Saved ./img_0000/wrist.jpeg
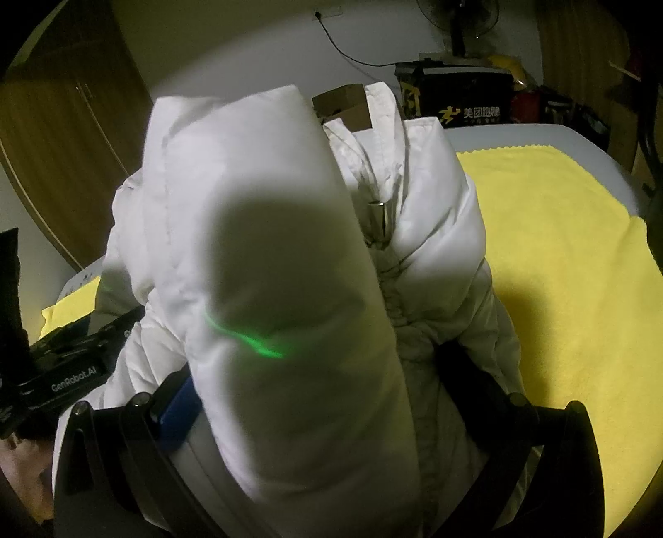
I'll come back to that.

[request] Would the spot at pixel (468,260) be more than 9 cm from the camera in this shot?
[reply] nope
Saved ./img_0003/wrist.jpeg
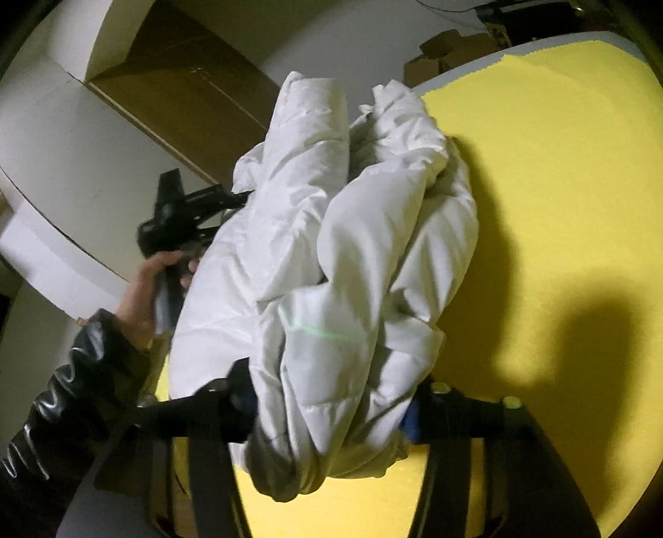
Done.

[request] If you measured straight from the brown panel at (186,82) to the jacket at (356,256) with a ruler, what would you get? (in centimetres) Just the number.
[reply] 143.2
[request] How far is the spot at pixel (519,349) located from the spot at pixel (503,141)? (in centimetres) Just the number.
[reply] 21.2
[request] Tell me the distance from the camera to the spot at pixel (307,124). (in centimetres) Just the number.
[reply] 12.9
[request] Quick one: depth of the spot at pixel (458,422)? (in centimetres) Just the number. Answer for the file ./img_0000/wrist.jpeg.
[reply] 6.5
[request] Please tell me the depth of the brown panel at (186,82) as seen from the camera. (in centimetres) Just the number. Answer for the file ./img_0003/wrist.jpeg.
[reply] 86.3
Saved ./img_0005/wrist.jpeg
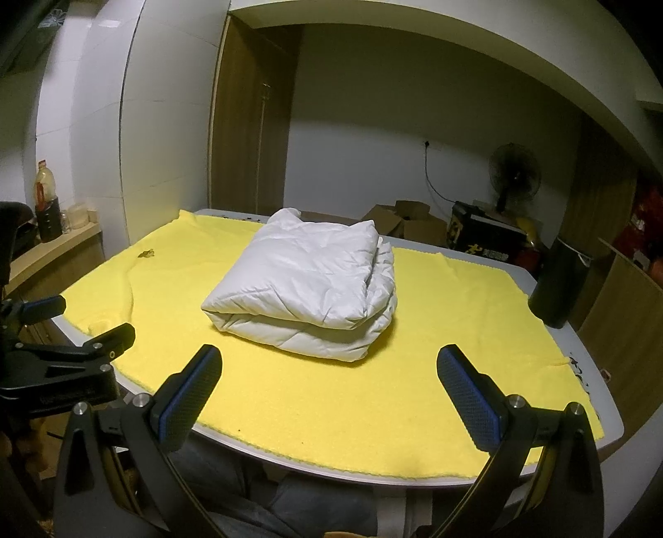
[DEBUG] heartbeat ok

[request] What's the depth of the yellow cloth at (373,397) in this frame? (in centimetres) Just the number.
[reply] 34.5
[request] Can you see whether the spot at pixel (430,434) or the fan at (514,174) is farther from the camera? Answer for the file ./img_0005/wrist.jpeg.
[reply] fan at (514,174)
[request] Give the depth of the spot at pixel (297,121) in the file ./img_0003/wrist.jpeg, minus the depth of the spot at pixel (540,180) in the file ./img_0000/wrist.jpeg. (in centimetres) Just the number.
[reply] -6.8
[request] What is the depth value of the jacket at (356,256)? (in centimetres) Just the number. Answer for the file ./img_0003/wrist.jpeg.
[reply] 9.1
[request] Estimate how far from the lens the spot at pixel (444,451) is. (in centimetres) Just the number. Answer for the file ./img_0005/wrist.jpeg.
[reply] 26.3
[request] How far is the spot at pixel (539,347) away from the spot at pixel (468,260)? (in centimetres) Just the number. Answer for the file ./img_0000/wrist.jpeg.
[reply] 10.8
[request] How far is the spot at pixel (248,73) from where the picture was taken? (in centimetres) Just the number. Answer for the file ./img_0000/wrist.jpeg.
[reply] 107.2
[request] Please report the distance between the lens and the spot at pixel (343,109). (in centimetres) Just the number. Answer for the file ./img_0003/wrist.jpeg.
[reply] 14.1
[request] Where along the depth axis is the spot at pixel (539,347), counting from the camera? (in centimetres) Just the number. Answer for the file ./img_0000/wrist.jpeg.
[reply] 11.4
